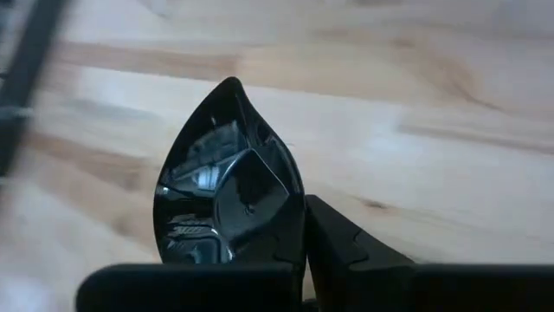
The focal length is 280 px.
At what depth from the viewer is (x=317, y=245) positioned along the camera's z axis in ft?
0.270

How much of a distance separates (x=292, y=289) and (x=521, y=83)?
197mm

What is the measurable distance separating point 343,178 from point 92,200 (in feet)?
0.950

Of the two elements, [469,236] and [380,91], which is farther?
[380,91]

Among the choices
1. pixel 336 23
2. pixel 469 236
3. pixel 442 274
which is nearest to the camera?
pixel 442 274

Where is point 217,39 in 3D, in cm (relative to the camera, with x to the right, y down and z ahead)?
(-5.6, -11.2, 26.4)

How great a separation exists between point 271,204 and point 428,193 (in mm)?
115

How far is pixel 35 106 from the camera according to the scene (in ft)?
1.349

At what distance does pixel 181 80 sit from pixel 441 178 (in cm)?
24.0

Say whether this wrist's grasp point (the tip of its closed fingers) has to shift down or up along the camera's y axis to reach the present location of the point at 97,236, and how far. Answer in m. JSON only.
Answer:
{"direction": "down", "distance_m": 0.067}

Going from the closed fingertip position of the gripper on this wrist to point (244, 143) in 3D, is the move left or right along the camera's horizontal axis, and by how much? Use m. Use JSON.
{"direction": "left", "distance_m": 0.024}

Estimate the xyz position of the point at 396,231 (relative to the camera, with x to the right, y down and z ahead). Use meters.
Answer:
(0.075, 0.046, 0.176)

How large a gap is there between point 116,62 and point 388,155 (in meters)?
0.331

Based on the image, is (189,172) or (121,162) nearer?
(189,172)

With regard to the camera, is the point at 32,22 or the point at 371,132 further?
the point at 32,22

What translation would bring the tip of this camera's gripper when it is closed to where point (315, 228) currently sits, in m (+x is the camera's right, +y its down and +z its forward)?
(0.001, 0.002, -0.027)

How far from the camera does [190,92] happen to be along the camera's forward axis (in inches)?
10.58

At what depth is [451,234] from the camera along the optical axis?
0.164 metres

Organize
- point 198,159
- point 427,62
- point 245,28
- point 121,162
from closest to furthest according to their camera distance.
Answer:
1. point 198,159
2. point 427,62
3. point 245,28
4. point 121,162

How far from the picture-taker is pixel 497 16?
17.2 centimetres

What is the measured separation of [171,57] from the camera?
289mm

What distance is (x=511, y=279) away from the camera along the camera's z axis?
3.5 centimetres

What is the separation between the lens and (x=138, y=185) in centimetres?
28.9

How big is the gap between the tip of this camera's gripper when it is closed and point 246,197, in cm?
2.3

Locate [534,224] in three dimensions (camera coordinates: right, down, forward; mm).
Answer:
(138, 35, 150)

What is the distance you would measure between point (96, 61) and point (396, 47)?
361mm

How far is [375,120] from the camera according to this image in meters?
0.193
